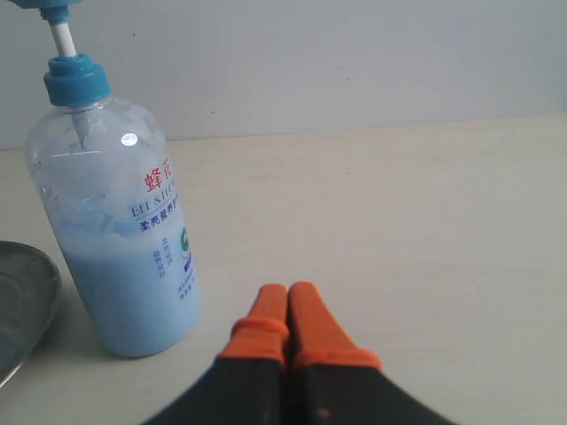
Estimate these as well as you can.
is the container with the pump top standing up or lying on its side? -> it's standing upright.
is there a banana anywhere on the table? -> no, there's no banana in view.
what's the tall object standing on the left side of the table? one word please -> bottle
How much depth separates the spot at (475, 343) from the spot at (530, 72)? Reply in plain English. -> Close to 0.307 metres.
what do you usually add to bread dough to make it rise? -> yeast
